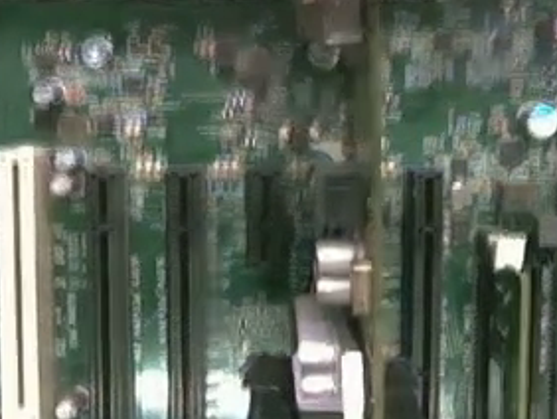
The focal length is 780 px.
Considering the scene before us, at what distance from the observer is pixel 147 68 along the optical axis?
20.1 cm

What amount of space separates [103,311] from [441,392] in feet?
0.304

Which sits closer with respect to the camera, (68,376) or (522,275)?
(522,275)

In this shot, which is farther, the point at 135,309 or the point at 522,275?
the point at 135,309

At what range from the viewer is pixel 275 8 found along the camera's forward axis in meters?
0.198

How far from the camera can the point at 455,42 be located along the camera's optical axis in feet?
0.655

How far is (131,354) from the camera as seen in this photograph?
21.2cm

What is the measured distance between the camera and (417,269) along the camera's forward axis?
0.674 feet

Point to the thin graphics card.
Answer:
(330, 366)

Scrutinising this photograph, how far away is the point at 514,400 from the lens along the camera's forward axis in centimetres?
18.9

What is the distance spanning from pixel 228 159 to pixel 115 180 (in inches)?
1.17

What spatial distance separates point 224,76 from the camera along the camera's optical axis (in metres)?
0.201

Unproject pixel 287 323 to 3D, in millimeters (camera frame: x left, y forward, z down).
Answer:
(-2, 212, 30)

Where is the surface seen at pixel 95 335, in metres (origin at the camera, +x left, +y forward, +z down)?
(0.048, 0.211, 0.033)

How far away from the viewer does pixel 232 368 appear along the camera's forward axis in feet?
0.699

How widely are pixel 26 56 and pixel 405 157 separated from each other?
4.04 inches

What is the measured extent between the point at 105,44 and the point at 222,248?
0.061 meters
